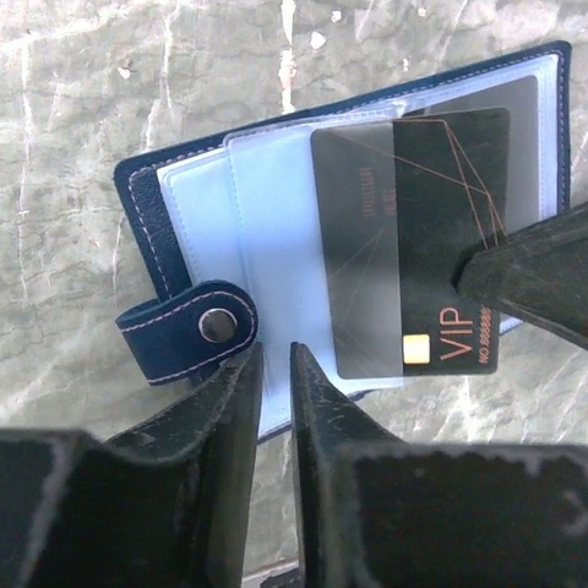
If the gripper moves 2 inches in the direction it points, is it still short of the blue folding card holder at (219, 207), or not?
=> No.
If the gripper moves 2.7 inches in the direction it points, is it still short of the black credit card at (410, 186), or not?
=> No.
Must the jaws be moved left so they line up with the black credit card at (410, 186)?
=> No.
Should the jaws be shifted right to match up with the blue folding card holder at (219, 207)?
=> No.
